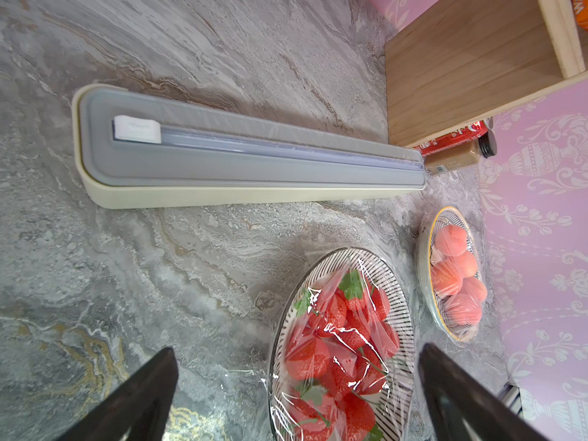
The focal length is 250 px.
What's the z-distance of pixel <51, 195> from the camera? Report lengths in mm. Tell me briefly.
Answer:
The distance from the camera to pixel <51, 195> is 157 millimetres.
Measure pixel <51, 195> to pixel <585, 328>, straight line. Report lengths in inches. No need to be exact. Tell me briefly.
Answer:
From pixel <51, 195> to pixel <585, 328> it is 36 inches.
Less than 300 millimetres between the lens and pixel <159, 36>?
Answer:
Yes.
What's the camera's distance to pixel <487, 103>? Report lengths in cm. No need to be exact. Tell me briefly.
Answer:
From the lens, pixel <487, 103> is about 29 centimetres away.
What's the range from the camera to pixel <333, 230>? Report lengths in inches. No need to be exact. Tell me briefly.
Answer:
Looking through the camera, pixel <333, 230> is about 12 inches away.
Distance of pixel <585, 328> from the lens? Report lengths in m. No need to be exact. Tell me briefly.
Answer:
Pixel <585, 328> appears at a camera distance of 0.53 metres.
